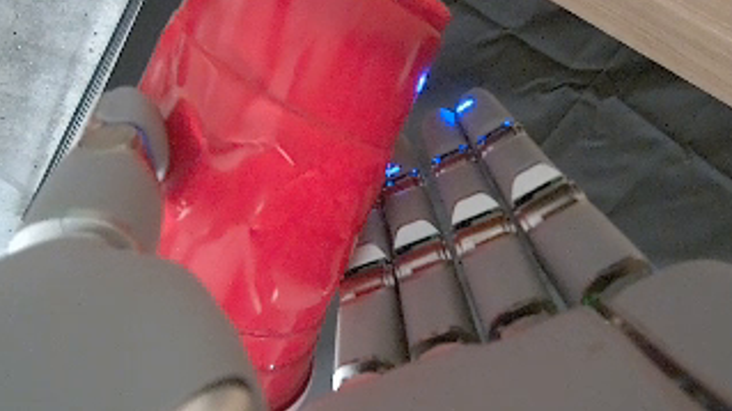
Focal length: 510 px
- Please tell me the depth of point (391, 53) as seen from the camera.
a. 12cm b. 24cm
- a
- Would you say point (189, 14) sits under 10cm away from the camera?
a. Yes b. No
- b
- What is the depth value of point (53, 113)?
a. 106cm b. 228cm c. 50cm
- a
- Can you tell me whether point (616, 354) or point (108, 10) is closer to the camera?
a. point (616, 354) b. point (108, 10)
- a
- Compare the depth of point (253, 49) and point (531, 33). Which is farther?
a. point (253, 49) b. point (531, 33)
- b
